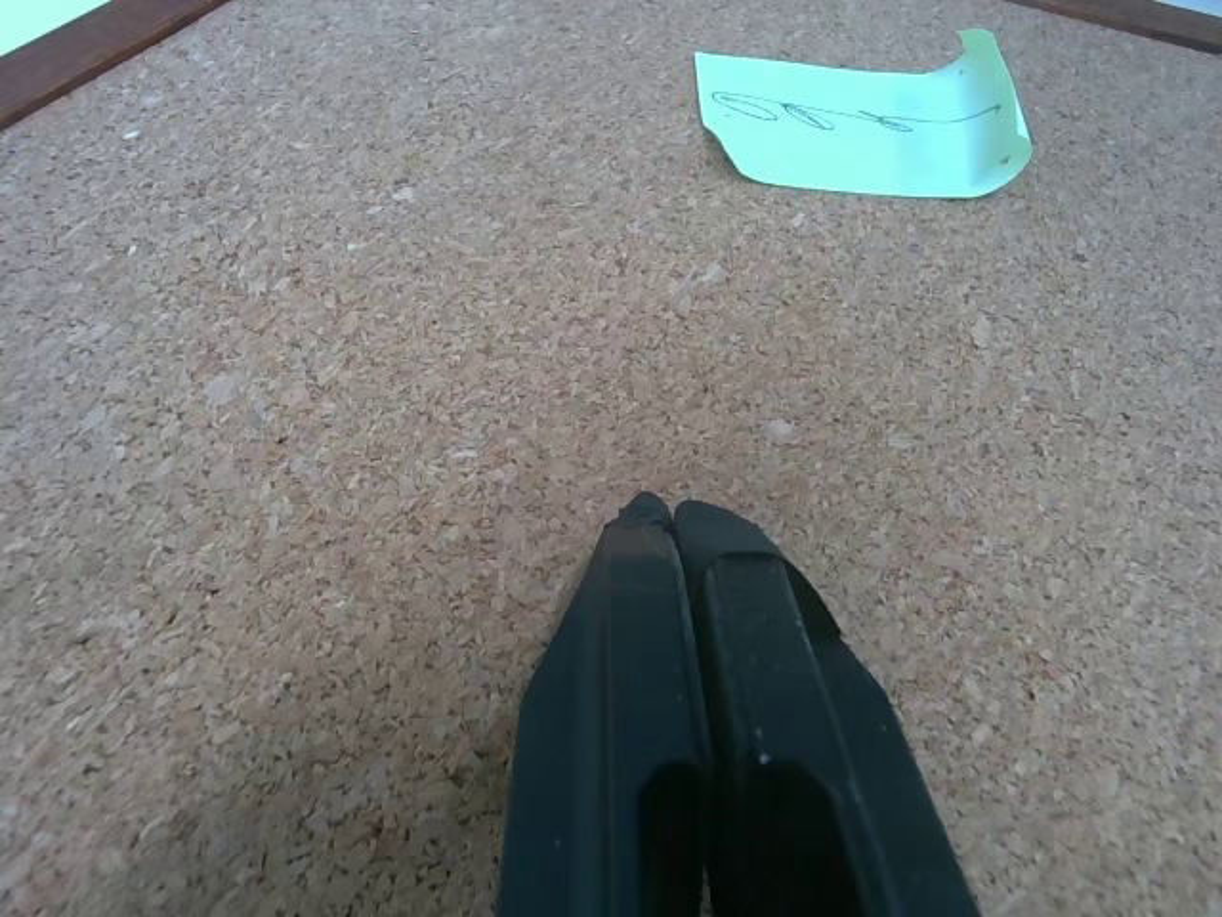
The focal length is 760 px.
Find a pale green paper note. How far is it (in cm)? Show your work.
Position in the image: (944, 132)
Edge pixels: (717, 136), (1019, 109)
Size in the image = sqrt((1019 - 717)^2 + (136 - 109)^2) = 303 px
True size ≈ 6.5 cm
Depth = focal length * true size / size in the image = 760 * 6.5 / 303 = 16.3 cm
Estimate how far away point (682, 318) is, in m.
0.13
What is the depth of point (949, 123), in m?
0.17
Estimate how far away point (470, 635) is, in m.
0.10
